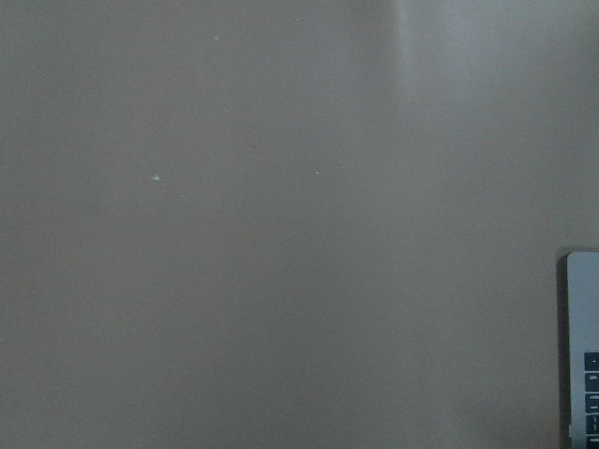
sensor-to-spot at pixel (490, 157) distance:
43.6 cm
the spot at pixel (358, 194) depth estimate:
40.6 cm
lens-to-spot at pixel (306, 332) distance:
38.2 cm
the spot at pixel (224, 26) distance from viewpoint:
40.3 cm
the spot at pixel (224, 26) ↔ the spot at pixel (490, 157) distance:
27.2 cm
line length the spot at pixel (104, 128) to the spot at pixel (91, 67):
5.2 cm
